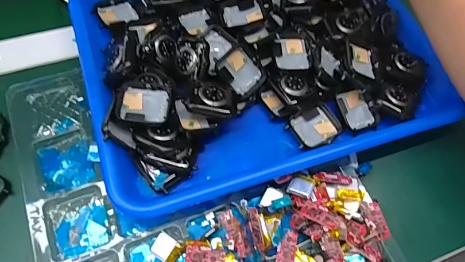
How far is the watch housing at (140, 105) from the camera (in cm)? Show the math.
Edge pixels: (116, 104), (170, 104)
Actual span ≈ 4.3 cm
Span in pixels = 170 − 116 = 54 px
Focal length ≈ 360 px
Depth = focal length × actual span / span in pixels = 360 × 4.3 / 54 = 28.7 cm
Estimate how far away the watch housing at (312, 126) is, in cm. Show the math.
Edge pixels: (297, 138), (332, 113)
Actual span ≈ 3.8 cm
Span in pixels = √((332 − 297)² + (138 − 113)²) = 43 px
Depth = focal length × actual span / span in pixels = 360 × 3.8 / 43 = 31.8 cm
